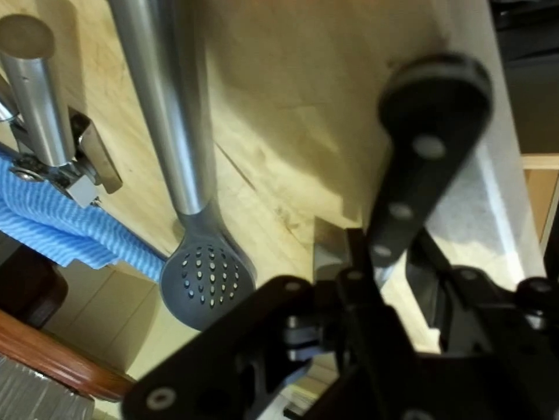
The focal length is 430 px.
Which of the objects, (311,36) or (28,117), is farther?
(28,117)

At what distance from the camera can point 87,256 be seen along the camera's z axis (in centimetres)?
45.4

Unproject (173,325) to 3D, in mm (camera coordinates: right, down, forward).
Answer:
(-208, 227, 859)

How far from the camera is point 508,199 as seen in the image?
135mm

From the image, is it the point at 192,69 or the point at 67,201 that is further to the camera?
the point at 67,201

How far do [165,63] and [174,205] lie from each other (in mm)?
82

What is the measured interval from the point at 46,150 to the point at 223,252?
0.389ft

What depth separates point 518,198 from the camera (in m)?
0.142

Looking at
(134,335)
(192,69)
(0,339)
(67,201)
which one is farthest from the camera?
(134,335)

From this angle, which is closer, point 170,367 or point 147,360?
point 170,367

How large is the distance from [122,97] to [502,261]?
182 millimetres

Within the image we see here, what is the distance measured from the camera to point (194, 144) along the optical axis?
162 mm

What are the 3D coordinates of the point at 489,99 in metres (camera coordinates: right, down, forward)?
(0.044, -0.023, 0.087)

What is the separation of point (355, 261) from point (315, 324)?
28 millimetres

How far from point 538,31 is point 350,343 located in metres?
0.203

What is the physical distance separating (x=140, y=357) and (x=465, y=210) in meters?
0.783

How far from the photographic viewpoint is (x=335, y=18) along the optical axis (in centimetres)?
11.0

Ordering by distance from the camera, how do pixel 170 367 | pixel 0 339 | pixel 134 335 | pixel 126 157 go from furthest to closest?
pixel 134 335 > pixel 0 339 > pixel 126 157 > pixel 170 367

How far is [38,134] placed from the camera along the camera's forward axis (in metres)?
0.206

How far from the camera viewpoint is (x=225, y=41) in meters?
0.139

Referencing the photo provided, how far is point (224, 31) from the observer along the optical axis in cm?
13.6

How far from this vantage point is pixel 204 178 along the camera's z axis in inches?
7.21

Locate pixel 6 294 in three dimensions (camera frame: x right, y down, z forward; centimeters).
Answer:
(-34.6, 10.7, 57.0)
